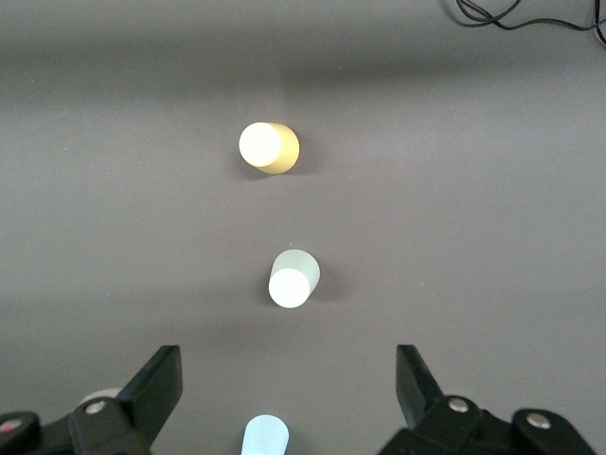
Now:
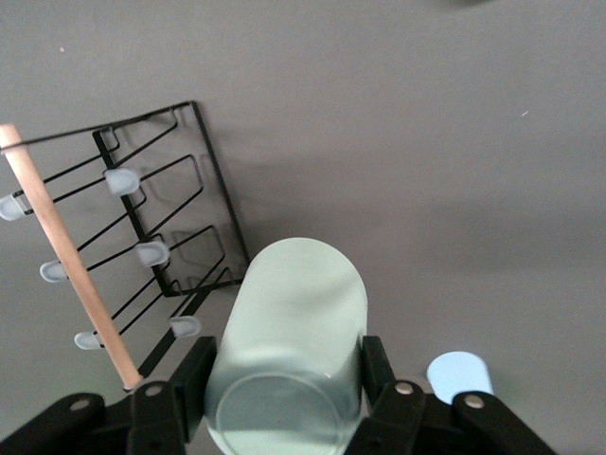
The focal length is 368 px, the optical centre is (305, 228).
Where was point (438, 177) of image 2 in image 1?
[241, 283]
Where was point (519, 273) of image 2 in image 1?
[301, 354]
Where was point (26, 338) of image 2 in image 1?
out of view
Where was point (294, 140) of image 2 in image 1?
[147, 252]
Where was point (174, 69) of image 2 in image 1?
[72, 200]
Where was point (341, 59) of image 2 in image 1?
[178, 204]
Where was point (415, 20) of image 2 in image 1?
[222, 187]
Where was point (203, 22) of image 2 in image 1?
[94, 175]
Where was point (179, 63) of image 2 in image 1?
[75, 196]
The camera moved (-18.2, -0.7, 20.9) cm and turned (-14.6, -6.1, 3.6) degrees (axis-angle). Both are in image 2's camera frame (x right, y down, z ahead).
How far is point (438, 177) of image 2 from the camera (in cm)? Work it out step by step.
Match in image 1: (241, 283)
Lens distortion: small
Without the rotation = (241, 283) rotated by (14.6, 6.1, -3.6) degrees = (282, 191)
Disparity in x = 282 - 438 = -156 px
Pixels from centre = 282 - 305 = -23 px
Depth = (focal length * move right - pixels from centre * move ahead) / disparity = (368 * (-18.2) - (-23) * 20.9) / (-156) = (-6697.6 - (-480.7)) / (-156) = -6216.9 / (-156) = 39.9 cm
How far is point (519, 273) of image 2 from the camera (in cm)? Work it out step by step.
Match in image 1: (301, 354)
Lens distortion: small
Without the rotation = (301, 354) rotated by (14.6, 6.1, -3.6) degrees = (344, 255)
Disparity in x = 344 - 519 = -175 px
Pixels from centre = 344 - 305 = 39 px
Depth = (focal length * move right - pixels from centre * move ahead) / disparity = (368 * (-18.2) - 39 * 20.9) / (-175) = (-6697.6 - 815.1) / (-175) = -7512.7 / (-175) = 42.9 cm
